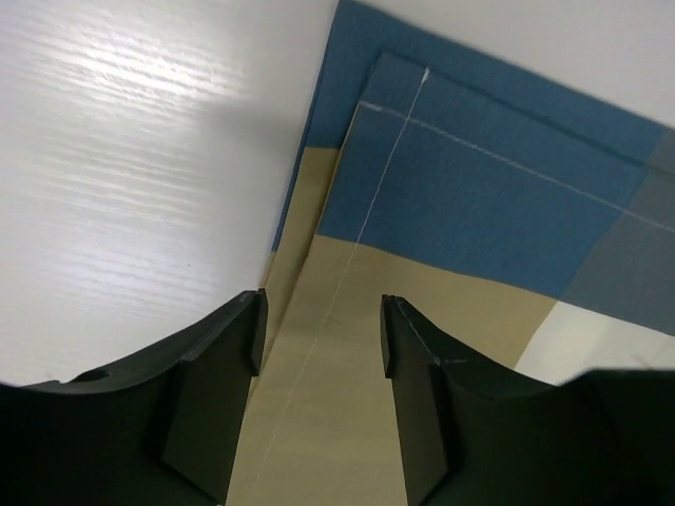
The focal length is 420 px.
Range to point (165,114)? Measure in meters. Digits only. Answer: 0.16
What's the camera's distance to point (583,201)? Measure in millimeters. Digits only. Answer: 205
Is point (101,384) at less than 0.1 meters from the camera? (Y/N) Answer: Y
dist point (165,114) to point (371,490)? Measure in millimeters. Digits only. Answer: 256
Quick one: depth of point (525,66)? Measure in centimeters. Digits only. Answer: 17
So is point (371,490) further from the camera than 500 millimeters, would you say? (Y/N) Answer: N
